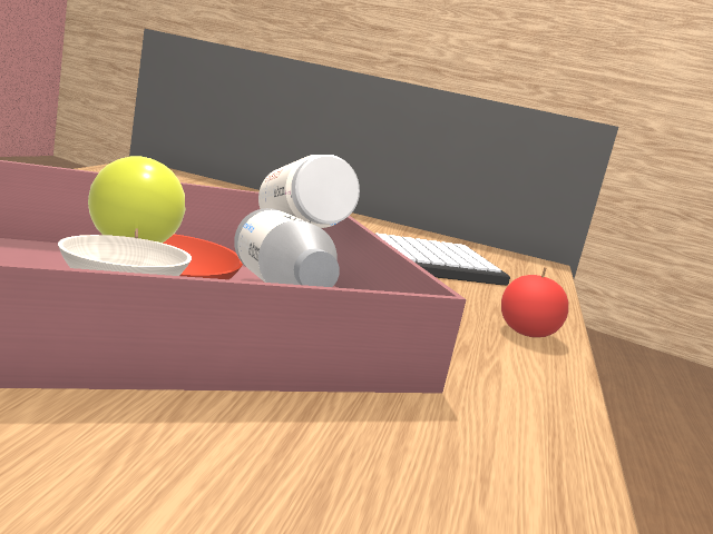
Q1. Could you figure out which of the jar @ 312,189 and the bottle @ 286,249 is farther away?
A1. The jar, by depth.

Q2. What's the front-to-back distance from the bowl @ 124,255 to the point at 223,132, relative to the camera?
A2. Just about 586 mm.

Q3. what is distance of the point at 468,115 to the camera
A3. That's 1070 mm.

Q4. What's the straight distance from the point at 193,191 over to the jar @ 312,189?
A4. approx 162 mm

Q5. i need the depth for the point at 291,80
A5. Its depth is about 1118 mm.

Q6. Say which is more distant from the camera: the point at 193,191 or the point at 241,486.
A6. The point at 193,191 is farther.

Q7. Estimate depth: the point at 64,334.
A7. Depth: 425 mm.

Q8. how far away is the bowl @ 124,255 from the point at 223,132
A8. I'd say 621 mm.

